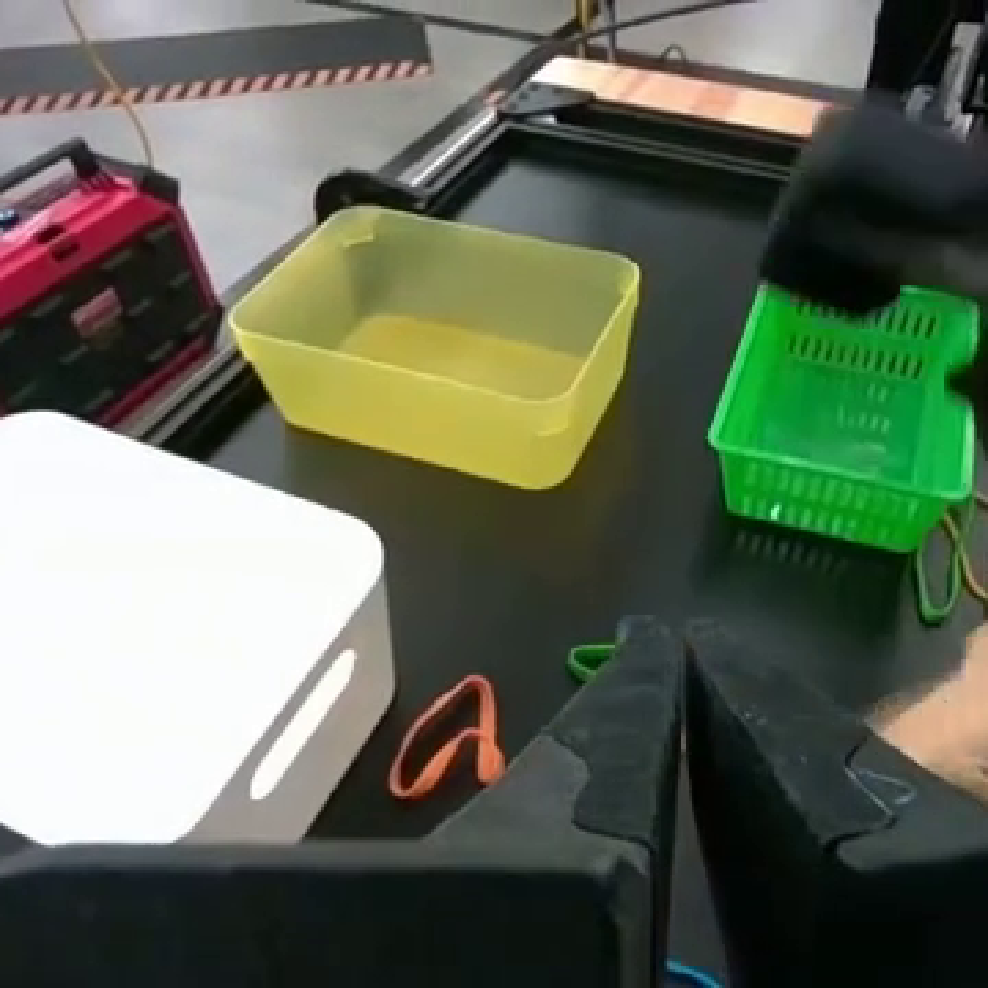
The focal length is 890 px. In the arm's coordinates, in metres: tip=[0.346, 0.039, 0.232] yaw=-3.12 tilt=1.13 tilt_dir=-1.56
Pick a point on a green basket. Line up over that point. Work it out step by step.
Green basket: pixel (841, 434)
Going straight down, the gripper lands: below the picture
Error right in the picture ≈ 0.121 m
Error up in the picture ≈ 0.295 m
Picture right, in the arm's axes = (cos(yaw), sin(yaw)) = (cos(-3.12), sin(-3.12)) = (-1.000, -0.022)
Picture up, in the arm's axes = (-sin(yaw), cos(yaw)) = (0.022, -1.000)
Move = error right × picture right + error up × picture up = 0.121 × (-1.000, -0.022) + 0.295 × (0.022, -1.000) = (-0.115, -0.298) m
Goal = tip + move = (0.346, 0.039) + (-0.115, -0.298) = (0.231, -0.259) m
Distance to move = √((-0.115)² + (-0.298)²) = 0.319 m
Lined up to begin with (within 0.02 m)? 0.319 ≥ 0.02, so no
